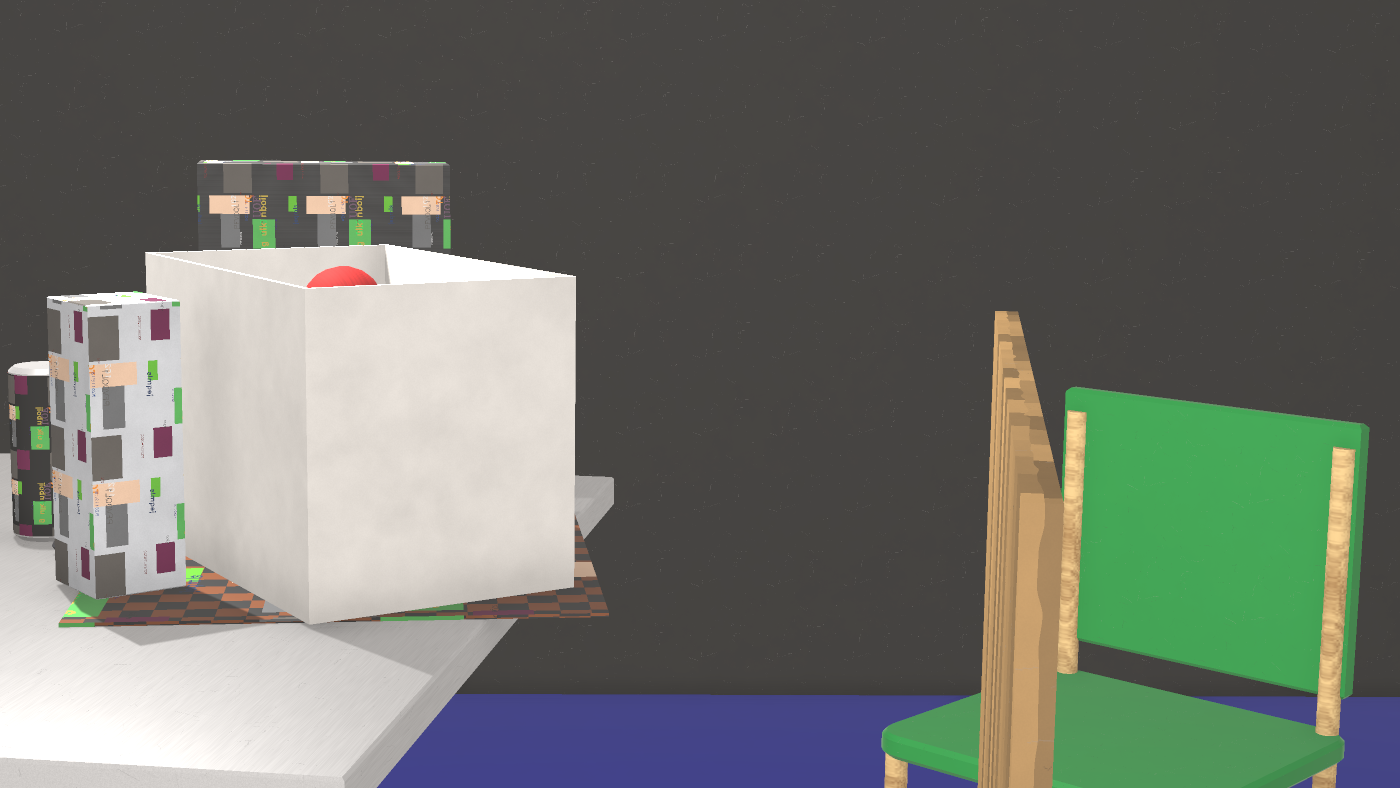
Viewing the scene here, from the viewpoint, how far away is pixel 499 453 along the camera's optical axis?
1412 mm

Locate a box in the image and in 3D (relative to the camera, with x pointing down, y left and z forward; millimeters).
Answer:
(117, 442), at (33, 394, 1400)

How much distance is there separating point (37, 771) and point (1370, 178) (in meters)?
3.563

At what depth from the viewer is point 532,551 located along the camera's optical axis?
4.715ft

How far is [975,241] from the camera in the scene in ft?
13.597

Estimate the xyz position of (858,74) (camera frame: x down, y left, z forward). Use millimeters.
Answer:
(-631, -313, 4086)

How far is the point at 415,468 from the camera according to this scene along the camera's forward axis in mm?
1378

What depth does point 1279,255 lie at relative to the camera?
4172 mm

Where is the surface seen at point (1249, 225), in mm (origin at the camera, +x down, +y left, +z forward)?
(-339, -1105, 4161)

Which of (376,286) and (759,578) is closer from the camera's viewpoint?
(376,286)

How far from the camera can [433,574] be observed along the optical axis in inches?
54.96

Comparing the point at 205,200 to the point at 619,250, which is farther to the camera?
the point at 619,250

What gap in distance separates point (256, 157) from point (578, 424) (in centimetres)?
82.5

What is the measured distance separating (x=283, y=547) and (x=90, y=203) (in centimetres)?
288.3

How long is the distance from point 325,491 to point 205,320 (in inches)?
7.90

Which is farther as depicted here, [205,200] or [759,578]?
[759,578]

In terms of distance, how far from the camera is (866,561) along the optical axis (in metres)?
4.235

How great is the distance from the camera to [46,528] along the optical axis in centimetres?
158.3
